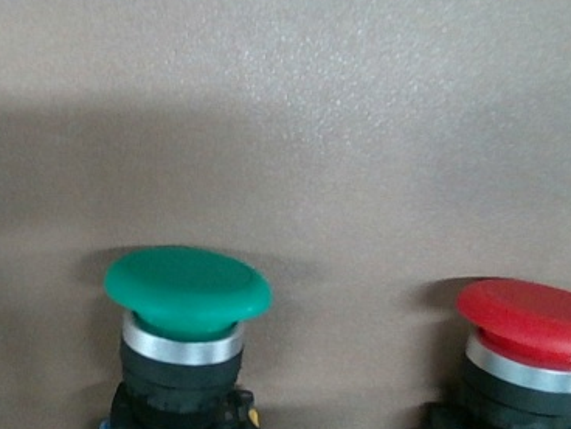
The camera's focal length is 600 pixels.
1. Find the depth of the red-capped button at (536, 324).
Somewhere near 136 mm.
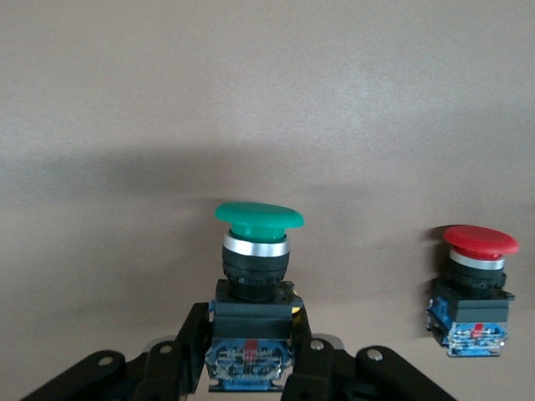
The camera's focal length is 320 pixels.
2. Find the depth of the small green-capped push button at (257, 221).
Somewhere near 127 mm.
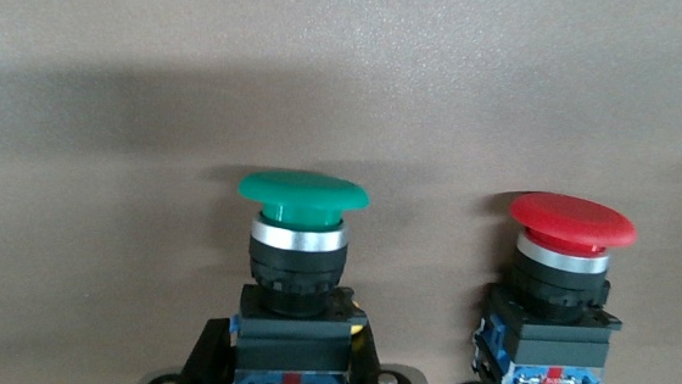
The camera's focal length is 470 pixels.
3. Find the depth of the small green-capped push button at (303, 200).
Somewhere near 128 mm.
